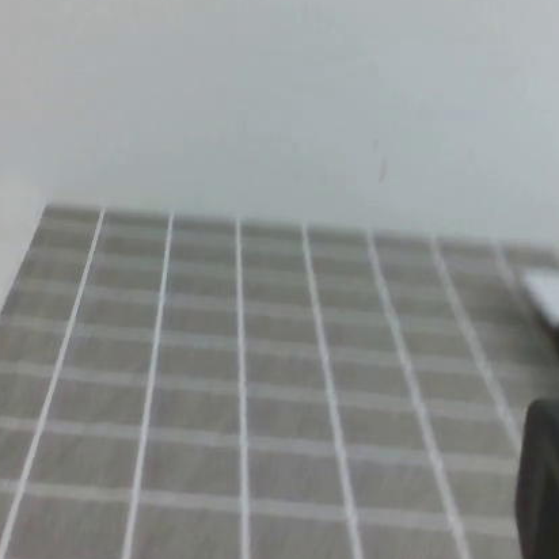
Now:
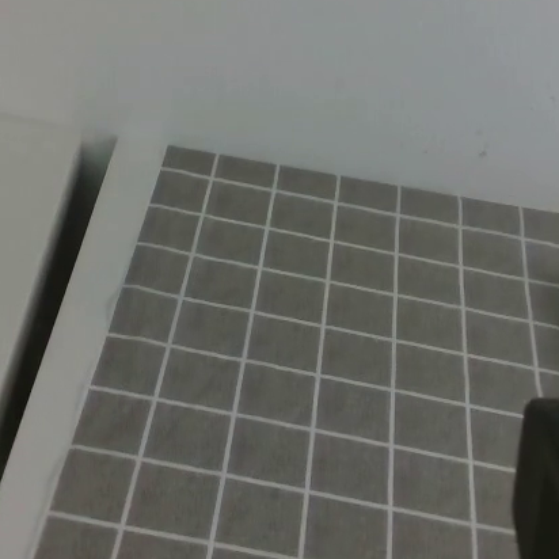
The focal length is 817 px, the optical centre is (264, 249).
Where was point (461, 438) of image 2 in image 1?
[419, 437]
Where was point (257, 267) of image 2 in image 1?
[157, 296]
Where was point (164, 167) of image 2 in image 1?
[43, 220]
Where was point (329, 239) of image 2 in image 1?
[235, 268]
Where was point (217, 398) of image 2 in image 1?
[121, 417]
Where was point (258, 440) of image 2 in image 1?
[177, 455]
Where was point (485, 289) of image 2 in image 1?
[412, 300]
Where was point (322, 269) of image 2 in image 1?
[232, 295]
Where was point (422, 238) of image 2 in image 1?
[337, 263]
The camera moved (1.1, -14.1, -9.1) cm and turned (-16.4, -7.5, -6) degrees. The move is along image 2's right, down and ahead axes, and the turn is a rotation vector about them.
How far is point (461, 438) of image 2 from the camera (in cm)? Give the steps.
Same point in image 1: (419, 437)
Lens distortion: small
Corrected for the turn = (419, 437) rotated by (16.4, 7.5, 6) degrees = (519, 223)
Disparity in y = 223 - 438 = -215 px
Pixels from centre = 223 - 249 = -26 px
Depth = (focal length * move down - pixels from centre * move ahead) / disparity = (817 * (-14.1) - (-26) * (-9.1)) / (-215) = (-11519.7 - 236.6) / (-215) = -11756.3 / (-215) = 54.7 cm
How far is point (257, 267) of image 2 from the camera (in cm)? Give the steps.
Same point in image 1: (157, 296)
Lens distortion: small
Corrected for the turn = (157, 296) rotated by (16.4, 7.5, 6) degrees = (272, 53)
Disparity in y = 53 - 267 = -214 px
Pixels from centre = 53 - 249 = -196 px
Depth = (focal length * move down - pixels from centre * move ahead) / disparity = (817 * (-14.1) - (-196) * (-9.1)) / (-214) = (-11519.7 - 1783.6) / (-214) = -13303.3 / (-214) = 62.2 cm
